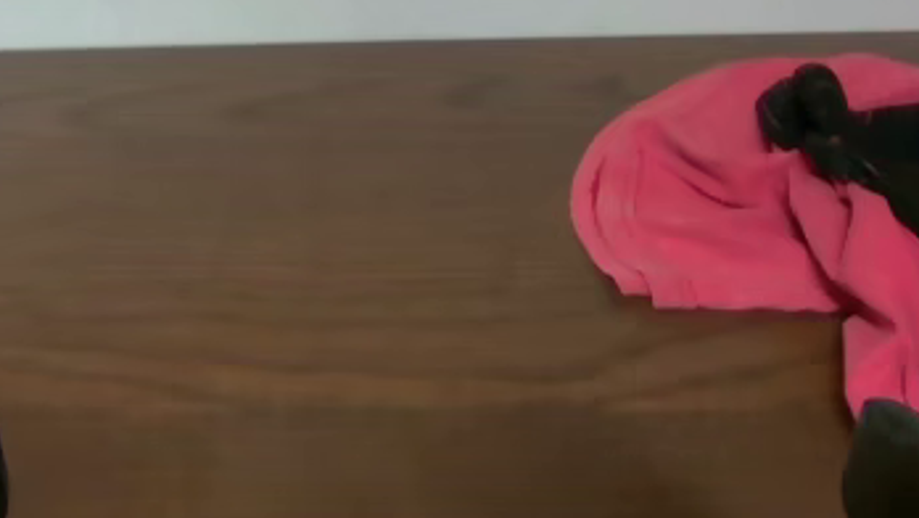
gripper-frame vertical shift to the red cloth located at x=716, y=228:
down 122 millimeters
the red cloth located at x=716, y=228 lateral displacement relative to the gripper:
right 137 millimeters
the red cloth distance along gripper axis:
277 millimeters
